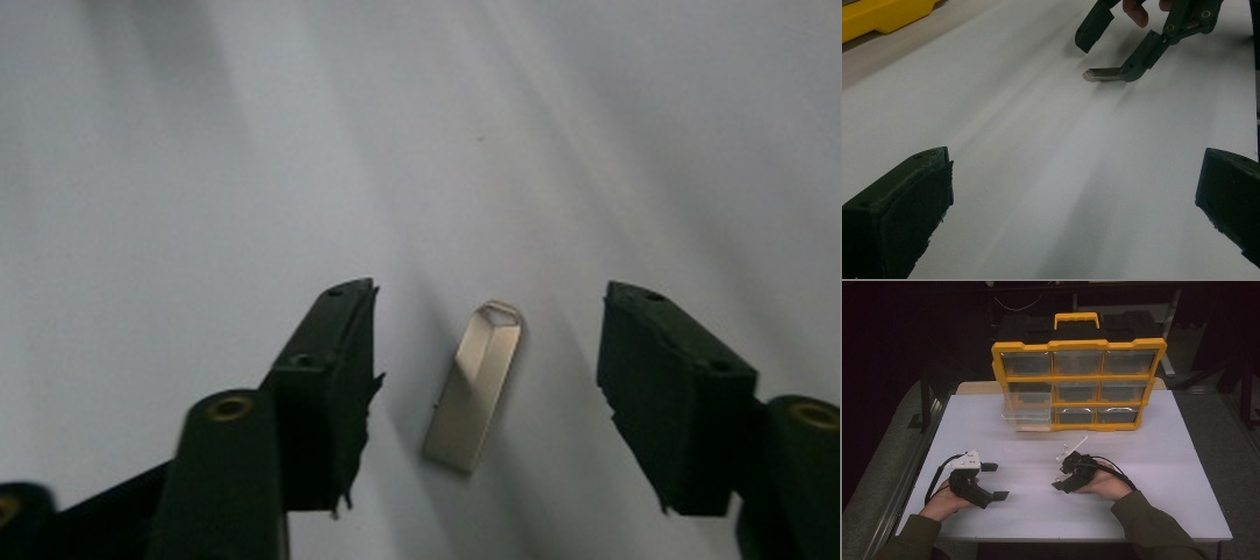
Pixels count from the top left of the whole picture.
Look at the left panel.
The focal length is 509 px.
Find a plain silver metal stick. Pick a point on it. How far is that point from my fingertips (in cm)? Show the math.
Where the fingertips would meet: pixel (478, 309), depth ≈ 11.2 cm
Plain silver metal stick: pixel (475, 388), depth ≈ 11.6 cm
Forward = object depth - fingertip depth = 11.6 - 11.2 = 0.4 cm
Right of the fingertips ≈ 0.0 cm
Down from the fingertips ≈ 1.8 cm
Total distance = √(forward² + right² + down²) = √(0.4² + 0.0² + 1.8²) = 1.8 cm
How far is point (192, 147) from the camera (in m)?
0.15
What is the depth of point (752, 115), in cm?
13.8
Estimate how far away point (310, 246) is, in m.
0.13
